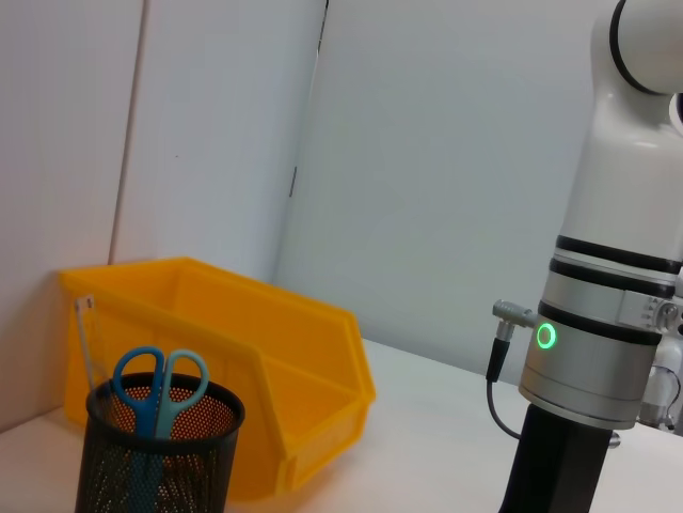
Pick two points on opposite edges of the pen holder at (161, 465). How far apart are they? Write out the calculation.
Real size ≈ 7.6 cm
Edge pixels: (84, 447), (234, 448)
Size in the image = √((234 − 84)² + (448 − 447)²) = 150 px
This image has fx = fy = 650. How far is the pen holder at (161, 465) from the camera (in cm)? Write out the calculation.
Distance = focal length × real size / size in the image = 650 × 7.6 / 150 = 32.9 cm
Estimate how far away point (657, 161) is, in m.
0.330
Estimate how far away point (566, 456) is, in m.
0.354
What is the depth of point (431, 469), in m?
0.556
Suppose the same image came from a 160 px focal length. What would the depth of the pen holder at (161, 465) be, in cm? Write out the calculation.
Distance = focal length × real size / size in the image = 160 × 7.6 / 150 = 8.1 cm
